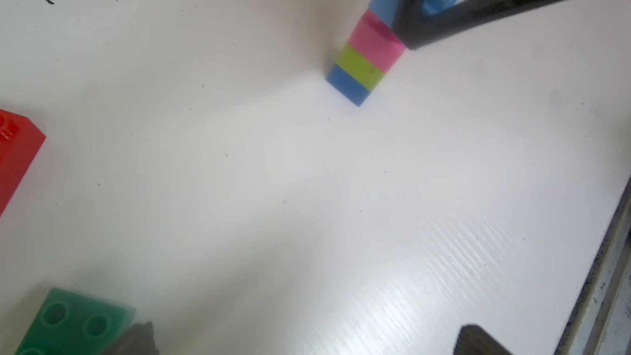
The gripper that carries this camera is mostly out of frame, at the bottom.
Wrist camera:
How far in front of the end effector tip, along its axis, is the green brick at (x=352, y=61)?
Close to 148 mm.
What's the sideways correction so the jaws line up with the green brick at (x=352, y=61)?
I'd say 30 mm right.
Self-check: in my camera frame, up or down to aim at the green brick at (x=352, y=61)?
Up, in the camera frame.
